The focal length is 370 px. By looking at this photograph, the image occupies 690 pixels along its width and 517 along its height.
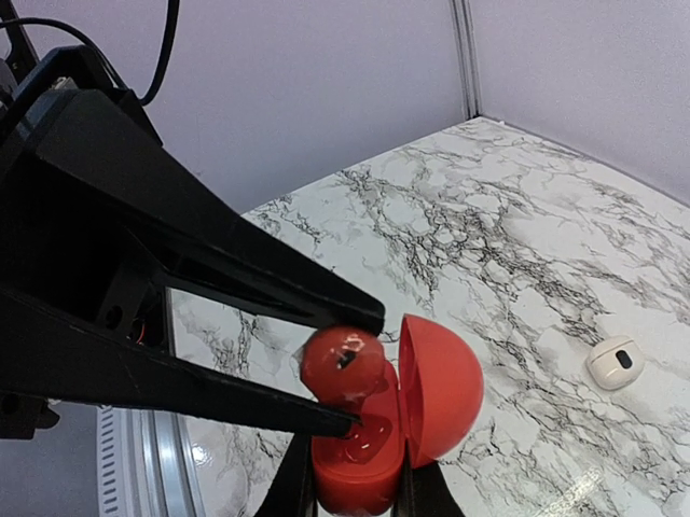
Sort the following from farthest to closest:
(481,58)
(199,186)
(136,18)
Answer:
(481,58) → (136,18) → (199,186)

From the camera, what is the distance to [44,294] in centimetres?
6.8

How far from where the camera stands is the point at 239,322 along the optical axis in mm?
431

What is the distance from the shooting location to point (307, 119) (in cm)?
67.5

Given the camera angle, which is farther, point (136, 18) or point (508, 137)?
point (508, 137)

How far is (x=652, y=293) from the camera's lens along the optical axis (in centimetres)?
29.8

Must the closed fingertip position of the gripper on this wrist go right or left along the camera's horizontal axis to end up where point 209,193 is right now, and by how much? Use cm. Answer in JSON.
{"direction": "left", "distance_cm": 2.4}

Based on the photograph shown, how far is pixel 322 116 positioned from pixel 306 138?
5.3cm

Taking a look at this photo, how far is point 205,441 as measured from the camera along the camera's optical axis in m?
0.311

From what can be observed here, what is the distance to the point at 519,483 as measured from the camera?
218 millimetres

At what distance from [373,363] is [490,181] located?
53.8 cm

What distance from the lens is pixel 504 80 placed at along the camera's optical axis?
67.2cm

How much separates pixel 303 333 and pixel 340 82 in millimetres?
500

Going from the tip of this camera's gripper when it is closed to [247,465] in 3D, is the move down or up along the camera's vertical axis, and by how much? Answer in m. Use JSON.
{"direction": "down", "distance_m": 0.133}

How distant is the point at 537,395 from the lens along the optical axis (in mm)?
268

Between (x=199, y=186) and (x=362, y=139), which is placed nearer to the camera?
(x=199, y=186)

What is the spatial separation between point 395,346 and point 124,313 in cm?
29.0

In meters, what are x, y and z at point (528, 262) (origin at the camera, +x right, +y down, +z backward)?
(0.222, 0.007, -0.388)

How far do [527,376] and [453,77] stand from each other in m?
0.708

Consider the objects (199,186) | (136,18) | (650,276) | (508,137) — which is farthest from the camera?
(508,137)

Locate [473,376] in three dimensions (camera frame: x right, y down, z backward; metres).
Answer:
(0.029, 0.025, -0.071)

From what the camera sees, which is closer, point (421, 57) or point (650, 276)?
point (650, 276)

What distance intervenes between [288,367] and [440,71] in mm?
704

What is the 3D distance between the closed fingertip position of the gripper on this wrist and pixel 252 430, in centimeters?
25.7

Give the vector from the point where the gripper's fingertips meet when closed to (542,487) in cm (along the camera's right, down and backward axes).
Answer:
(15.3, 12.0, -11.5)

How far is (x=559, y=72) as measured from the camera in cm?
53.2

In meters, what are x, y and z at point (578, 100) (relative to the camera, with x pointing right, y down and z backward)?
(0.430, -0.275, -0.521)
